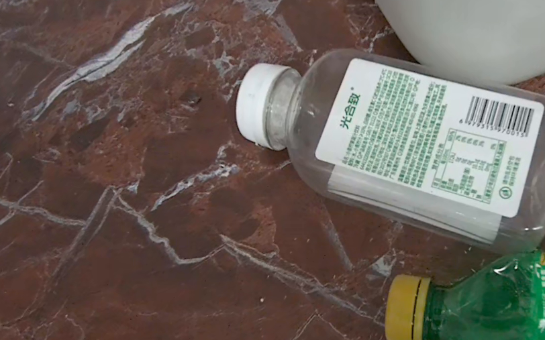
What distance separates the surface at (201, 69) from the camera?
30.6 cm.
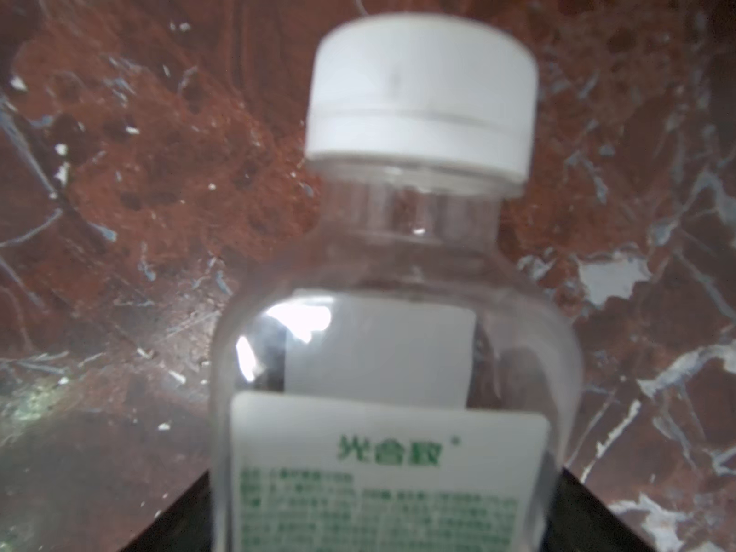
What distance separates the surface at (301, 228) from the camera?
8.6 cm.
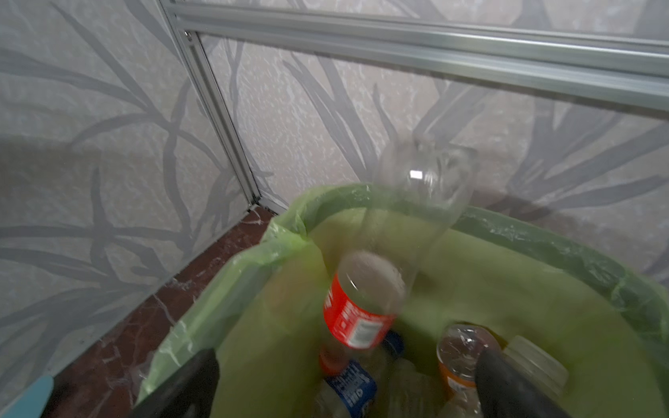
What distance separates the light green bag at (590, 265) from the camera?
16.5 cm.
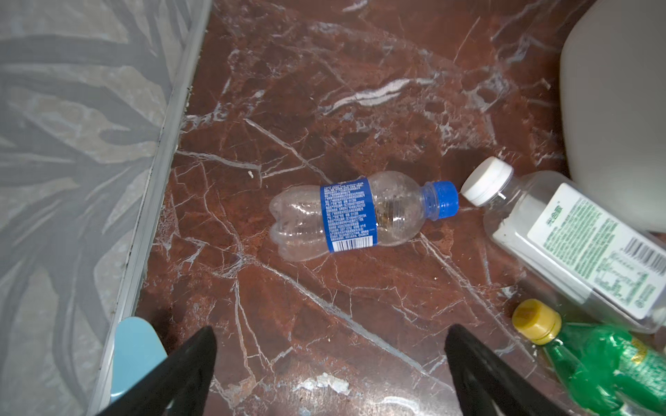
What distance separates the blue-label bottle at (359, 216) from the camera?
18.3 cm.
